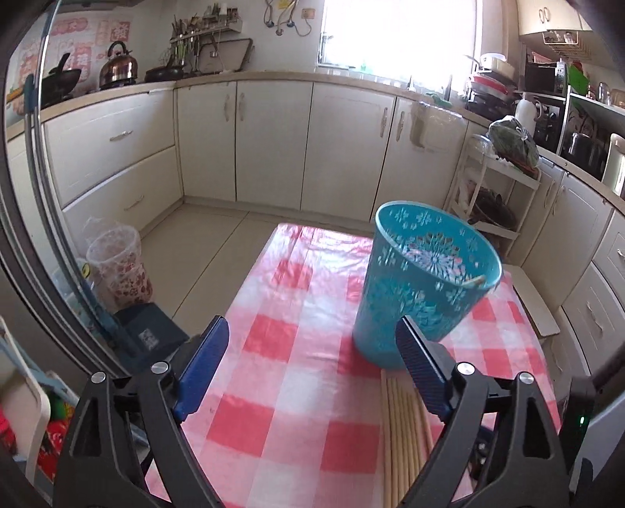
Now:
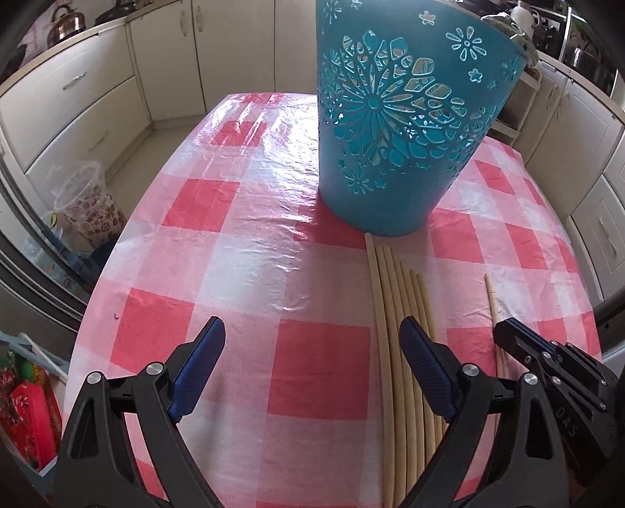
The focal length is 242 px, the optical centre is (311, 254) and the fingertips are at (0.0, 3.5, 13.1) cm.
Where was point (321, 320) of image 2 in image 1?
[352, 421]
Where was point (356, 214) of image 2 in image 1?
[376, 358]
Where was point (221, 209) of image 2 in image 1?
[287, 345]
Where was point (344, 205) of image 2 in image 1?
[369, 351]
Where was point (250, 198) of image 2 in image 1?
[306, 340]
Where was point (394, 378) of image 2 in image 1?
[392, 452]
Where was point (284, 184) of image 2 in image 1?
[329, 330]
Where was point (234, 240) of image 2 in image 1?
[299, 370]
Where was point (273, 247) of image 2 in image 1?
[324, 377]
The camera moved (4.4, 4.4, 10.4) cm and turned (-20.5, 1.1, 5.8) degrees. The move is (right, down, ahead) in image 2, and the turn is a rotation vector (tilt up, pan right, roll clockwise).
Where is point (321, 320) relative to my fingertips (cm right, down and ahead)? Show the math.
Same point in image 1: (352, 421)
Lens distortion: too large to triangulate
Depth by eye: about 13.7 cm
Right of the camera = (x - centre x) * depth / focal length = (321 - 311) * 13.7 / 242 = 0.6 cm
Down from the camera = (y - centre y) * depth / focal length = (320 - 254) * 13.7 / 242 = 3.7 cm
From the fingertips = (right, down, depth) - fingertips = (0.6, 3.7, 13.7) - (0.0, 3.5, 13.1) = (0.6, 0.2, 0.6) cm
If I closed now, would that point be between the fingertips? maybe
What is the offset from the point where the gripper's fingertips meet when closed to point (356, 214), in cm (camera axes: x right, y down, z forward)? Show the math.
Same point in image 1: (376, 358)
Lens distortion: too large to triangulate
Depth by eye: about 16.4 cm
Right of the camera = (x - centre x) * depth / focal length = (356 - 311) * 16.4 / 242 = 3.0 cm
Down from the camera = (y - centre y) * depth / focal length = (214 - 254) * 16.4 / 242 = -2.7 cm
From the fingertips = (right, down, depth) - fingertips = (3.0, -2.7, 16.4) - (0.0, 3.5, 13.1) = (3.0, -6.2, 3.3) cm
If I closed now, would that point be between the fingertips? no
